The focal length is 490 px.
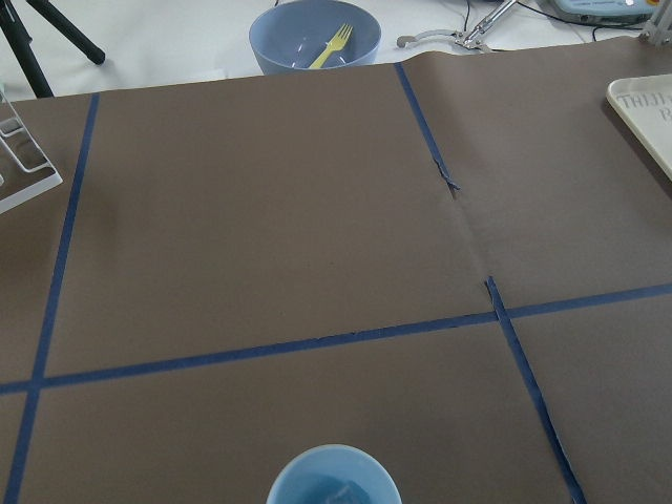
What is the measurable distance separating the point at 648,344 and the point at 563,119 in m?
0.301

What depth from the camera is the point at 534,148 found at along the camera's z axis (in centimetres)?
56.6

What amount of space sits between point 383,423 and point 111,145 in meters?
0.438

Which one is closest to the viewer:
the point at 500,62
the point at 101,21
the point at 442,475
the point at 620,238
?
the point at 442,475

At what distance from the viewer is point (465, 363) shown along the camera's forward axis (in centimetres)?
41.0

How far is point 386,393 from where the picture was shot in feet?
1.298

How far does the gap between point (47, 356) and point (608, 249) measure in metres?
0.526

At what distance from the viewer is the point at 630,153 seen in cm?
56.1

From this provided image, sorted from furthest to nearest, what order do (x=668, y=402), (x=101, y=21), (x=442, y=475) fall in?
1. (x=101, y=21)
2. (x=668, y=402)
3. (x=442, y=475)

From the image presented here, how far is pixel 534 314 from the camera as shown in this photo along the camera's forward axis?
43.8 centimetres

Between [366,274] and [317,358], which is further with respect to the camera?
[366,274]

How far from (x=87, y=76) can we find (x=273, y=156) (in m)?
0.478

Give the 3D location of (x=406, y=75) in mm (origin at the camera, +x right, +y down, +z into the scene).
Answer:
(93, -238, 647)

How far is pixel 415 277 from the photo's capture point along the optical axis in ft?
1.512

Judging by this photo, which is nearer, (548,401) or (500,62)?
(548,401)

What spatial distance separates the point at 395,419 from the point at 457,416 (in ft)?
0.161

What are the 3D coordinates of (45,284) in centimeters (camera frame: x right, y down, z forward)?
(-27.3, 2.7, 45.7)

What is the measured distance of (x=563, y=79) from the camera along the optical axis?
0.645 meters

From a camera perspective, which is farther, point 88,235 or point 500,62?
point 500,62

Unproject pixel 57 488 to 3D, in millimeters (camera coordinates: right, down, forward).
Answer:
(-203, 171, 354)

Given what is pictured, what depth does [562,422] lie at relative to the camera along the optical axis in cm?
38.1

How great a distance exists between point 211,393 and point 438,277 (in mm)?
227

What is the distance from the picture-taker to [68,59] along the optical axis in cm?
85.5
